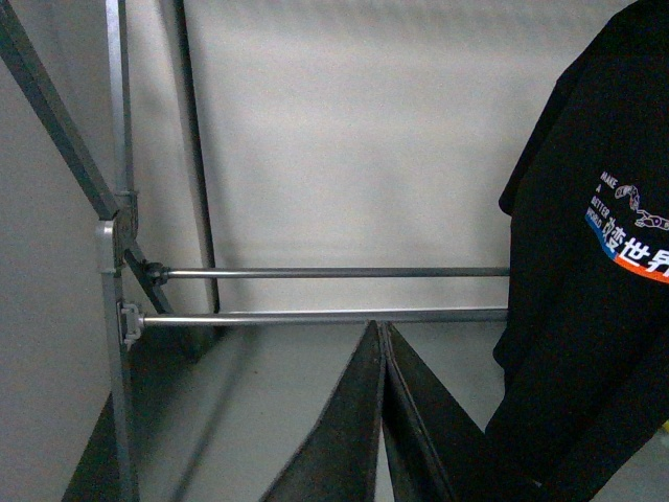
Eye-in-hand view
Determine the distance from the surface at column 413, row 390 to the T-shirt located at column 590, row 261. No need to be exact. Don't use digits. sixty-six centimetres
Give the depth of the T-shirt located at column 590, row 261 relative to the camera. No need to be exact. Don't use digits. sixty-two centimetres
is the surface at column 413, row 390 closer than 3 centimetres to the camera nope
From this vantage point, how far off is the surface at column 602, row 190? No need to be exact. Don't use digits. sixty centimetres
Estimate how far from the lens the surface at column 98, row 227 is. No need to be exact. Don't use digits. eighty centimetres
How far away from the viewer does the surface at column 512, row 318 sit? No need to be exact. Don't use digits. eighty-three centimetres
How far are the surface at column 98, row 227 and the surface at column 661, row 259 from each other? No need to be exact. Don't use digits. ninety-one centimetres
